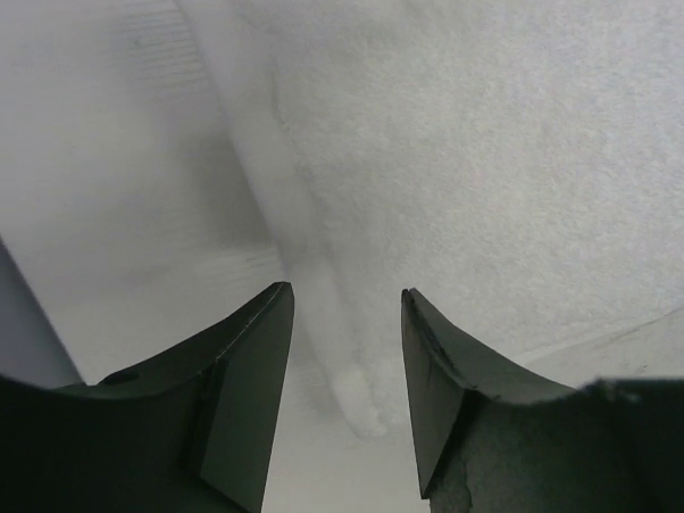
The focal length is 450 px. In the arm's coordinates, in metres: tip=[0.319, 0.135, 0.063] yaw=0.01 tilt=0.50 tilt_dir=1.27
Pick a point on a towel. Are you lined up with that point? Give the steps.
Towel: at (494, 140)
Going straight down, the gripper lands at: (332, 239)
Offset right in the picture ≈ 0.070 m
Offset up in the picture ≈ 0.041 m
Picture right, in the arm's axes = (cos(yaw), sin(yaw)) = (cos(0.01), sin(0.01)) = (1.000, 0.010)
Picture up, in the arm's axes = (-sin(yaw), cos(yaw)) = (-0.010, 1.000)
Move = offset right × picture right + offset up × picture up = 0.070 × (1.000, 0.010) + 0.041 × (-0.010, 1.000) = (0.070, 0.042) m
Target = tip + move = (0.319, 0.135) + (0.070, 0.042) = (0.389, 0.177) m
Distance to move = √(0.070² + 0.042²) = 0.082 m
Lined up (within 0.02 m)? 0.082 ≥ 0.02, so no
